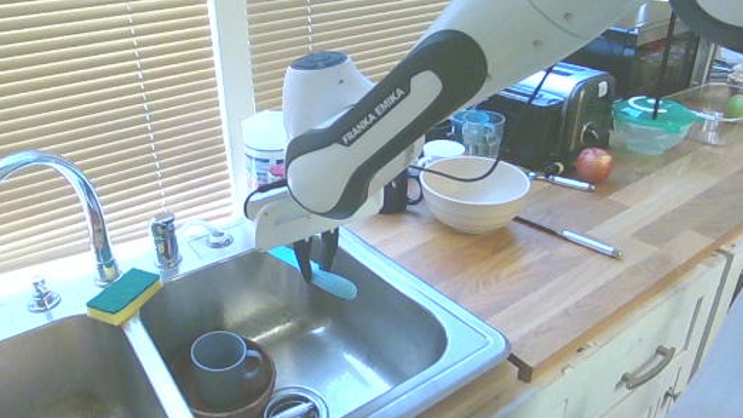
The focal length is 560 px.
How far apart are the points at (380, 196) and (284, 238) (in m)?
0.151
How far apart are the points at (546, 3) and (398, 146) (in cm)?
16.8
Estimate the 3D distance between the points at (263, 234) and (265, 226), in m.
0.014
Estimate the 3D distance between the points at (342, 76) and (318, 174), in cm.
13.8
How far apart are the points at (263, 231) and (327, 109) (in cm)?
19.2
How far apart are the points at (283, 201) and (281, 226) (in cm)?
3.9
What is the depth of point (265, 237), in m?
0.749
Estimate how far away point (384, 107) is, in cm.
50.5
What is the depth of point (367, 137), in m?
0.527
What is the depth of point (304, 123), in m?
0.673
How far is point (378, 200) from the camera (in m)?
0.809
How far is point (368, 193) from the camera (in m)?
0.583
